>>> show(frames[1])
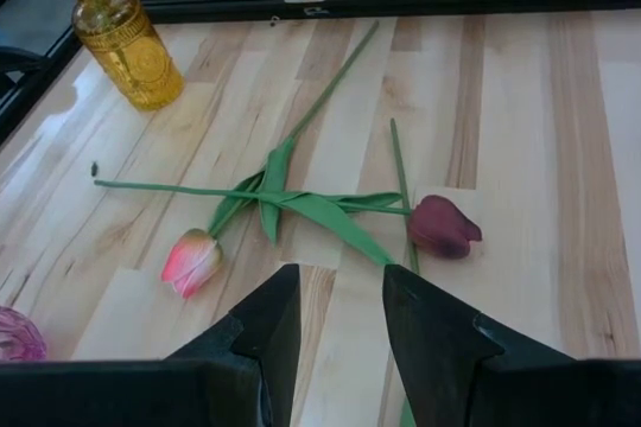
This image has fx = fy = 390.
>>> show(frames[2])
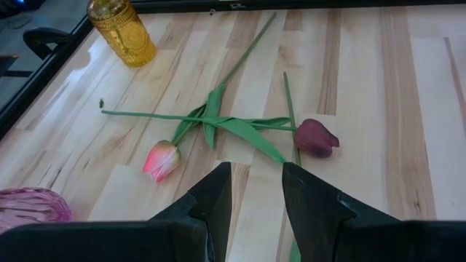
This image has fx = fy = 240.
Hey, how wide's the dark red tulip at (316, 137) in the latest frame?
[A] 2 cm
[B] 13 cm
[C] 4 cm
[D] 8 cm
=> [C] 4 cm
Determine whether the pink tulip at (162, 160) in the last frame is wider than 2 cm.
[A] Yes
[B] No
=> [A] Yes
